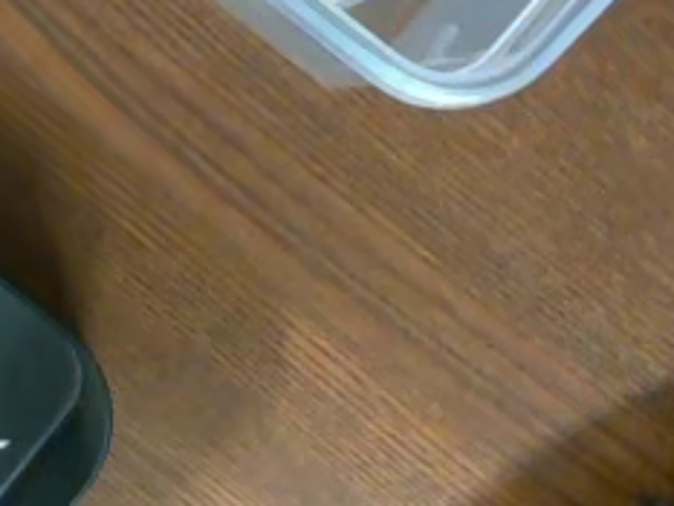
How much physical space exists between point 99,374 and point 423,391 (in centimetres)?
8.7

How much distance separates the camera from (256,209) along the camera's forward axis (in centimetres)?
24.9

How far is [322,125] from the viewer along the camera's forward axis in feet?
0.82

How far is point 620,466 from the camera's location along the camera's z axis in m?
0.27

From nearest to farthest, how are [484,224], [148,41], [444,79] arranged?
[444,79], [148,41], [484,224]

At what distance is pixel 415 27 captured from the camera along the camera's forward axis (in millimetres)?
251

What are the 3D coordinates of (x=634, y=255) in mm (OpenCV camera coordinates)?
(78, 0, 269)

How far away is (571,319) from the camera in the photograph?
0.27 meters

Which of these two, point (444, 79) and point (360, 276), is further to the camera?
point (360, 276)

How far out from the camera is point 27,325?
0.776 feet

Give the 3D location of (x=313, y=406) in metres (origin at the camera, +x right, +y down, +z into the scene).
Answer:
(-0.007, 0.041, 0.256)

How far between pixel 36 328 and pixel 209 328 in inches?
1.80

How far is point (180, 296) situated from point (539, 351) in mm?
97

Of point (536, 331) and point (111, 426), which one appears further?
point (536, 331)

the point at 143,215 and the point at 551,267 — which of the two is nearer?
the point at 143,215

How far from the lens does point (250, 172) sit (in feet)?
0.81

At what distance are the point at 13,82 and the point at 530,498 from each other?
17.8 centimetres

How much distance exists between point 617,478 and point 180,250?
13.4 centimetres

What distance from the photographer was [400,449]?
0.26 m

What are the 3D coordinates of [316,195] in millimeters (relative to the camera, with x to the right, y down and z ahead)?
(-6, -15, 252)

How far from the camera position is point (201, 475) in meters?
0.25

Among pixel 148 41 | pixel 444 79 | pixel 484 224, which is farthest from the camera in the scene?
pixel 484 224

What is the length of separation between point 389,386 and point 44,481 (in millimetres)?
95
